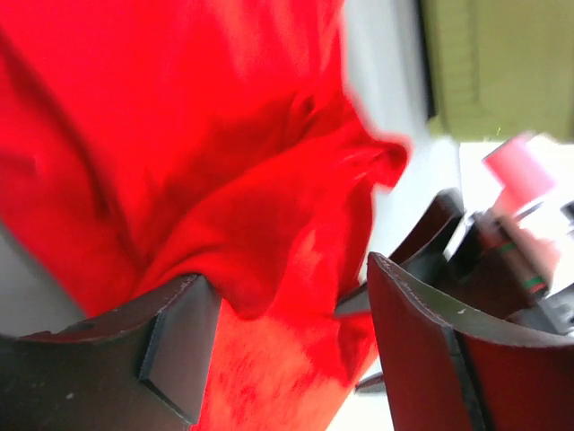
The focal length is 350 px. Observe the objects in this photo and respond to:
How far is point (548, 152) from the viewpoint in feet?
0.522

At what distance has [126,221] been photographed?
12.9 cm

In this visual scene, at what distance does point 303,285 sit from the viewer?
0.686ft

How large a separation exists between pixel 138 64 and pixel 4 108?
0.049 metres

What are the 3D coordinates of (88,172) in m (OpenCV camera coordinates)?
(-0.072, -0.015, 0.122)

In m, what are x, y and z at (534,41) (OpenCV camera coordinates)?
(0.239, -0.172, 0.341)

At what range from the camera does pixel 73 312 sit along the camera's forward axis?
12.2cm

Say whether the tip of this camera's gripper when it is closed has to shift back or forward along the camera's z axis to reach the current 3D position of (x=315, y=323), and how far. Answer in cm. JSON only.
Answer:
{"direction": "forward", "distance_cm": 7.0}

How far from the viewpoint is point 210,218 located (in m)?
0.144

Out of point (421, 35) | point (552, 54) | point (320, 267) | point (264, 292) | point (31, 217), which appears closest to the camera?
point (31, 217)

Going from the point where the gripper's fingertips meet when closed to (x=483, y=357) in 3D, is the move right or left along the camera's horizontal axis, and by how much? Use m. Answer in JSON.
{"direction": "right", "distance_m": 0.030}

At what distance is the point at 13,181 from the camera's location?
106 mm

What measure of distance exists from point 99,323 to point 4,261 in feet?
0.182

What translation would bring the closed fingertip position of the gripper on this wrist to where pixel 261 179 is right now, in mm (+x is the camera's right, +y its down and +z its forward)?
(-14, -36, 8)

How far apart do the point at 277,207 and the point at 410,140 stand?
30.3 cm

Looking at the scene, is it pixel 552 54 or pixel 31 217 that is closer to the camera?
pixel 31 217

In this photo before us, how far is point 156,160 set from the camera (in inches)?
5.64

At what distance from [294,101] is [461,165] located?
0.590 metres

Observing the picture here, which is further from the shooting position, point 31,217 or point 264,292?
point 264,292

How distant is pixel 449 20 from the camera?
0.372 metres

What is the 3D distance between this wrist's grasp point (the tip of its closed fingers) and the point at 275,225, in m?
0.019

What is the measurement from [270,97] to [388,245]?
241 millimetres

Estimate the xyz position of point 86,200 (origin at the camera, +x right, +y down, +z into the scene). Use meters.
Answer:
(-0.073, -0.005, 0.123)

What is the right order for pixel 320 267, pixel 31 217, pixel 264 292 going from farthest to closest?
pixel 320 267, pixel 264 292, pixel 31 217

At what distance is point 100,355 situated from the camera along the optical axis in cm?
5.8

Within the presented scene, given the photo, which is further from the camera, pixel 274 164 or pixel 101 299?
pixel 274 164

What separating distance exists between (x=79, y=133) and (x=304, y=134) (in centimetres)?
11.8
